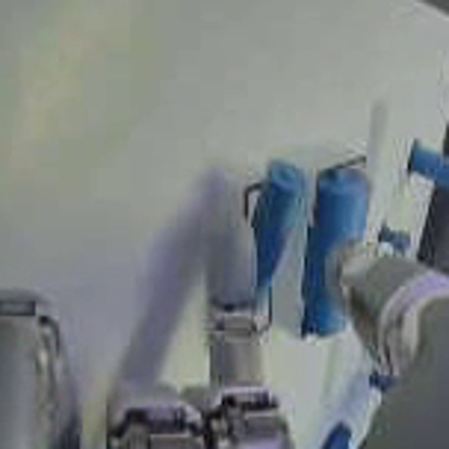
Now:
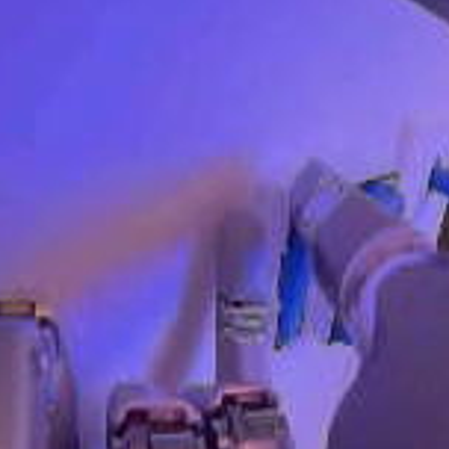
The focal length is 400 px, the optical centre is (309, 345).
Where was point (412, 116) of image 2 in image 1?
[392, 101]
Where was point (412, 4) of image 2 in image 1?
out of view
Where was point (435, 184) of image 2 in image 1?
[414, 167]
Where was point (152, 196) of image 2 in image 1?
[126, 204]
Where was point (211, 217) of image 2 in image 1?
[187, 218]
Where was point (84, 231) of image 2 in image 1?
[61, 245]
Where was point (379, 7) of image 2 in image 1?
out of view
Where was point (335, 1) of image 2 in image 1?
out of view
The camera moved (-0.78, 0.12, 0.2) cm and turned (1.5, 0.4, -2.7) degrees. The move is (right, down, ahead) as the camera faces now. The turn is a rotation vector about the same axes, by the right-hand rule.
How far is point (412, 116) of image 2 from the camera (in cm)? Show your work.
Same point in image 1: (392, 101)
Lens distortion: too large to triangulate
Estimated depth ≈ 21.4 cm
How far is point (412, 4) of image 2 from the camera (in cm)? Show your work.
Same point in image 1: out of view, so can't triangulate
Estimated depth ≈ 16.8 cm
